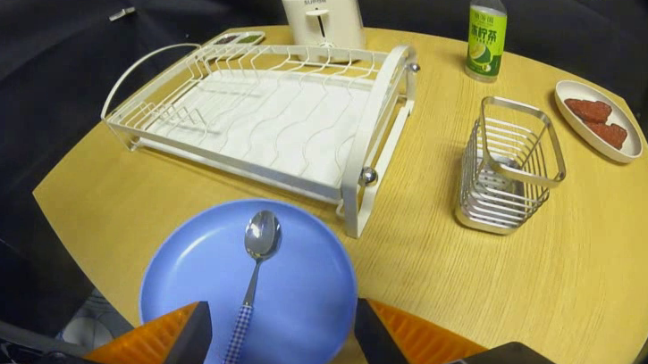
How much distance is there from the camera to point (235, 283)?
24.2cm

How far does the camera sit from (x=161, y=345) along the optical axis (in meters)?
0.086

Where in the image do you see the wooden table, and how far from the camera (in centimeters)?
(510, 287), 20.8 centimeters

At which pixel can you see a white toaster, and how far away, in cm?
(324, 12), 38.1 cm

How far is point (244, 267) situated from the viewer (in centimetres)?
25.4

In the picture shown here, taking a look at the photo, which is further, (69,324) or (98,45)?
(69,324)

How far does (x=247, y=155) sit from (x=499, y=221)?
0.952 ft

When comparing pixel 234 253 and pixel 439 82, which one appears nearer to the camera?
pixel 234 253

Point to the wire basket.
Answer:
(510,166)

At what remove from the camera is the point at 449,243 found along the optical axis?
0.249m

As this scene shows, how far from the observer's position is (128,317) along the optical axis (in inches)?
8.83

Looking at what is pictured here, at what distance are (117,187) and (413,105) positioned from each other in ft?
1.468

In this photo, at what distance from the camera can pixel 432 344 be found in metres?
0.093

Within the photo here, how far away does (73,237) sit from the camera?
0.302m

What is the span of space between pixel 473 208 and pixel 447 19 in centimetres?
58.6

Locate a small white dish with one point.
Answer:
(596, 120)

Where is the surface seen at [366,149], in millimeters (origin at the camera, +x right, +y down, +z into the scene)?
(30, -26, 202)

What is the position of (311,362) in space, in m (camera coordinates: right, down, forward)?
(-0.004, 0.157, 0.184)

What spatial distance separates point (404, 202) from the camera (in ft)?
0.942

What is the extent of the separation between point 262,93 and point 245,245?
0.946 feet

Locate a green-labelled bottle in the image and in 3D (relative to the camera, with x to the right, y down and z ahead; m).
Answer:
[486,32], at (0.258, -0.260, 0.338)

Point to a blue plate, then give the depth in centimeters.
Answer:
(295,295), 22.9 centimeters

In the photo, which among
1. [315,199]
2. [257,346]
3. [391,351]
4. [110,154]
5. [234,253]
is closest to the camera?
[391,351]
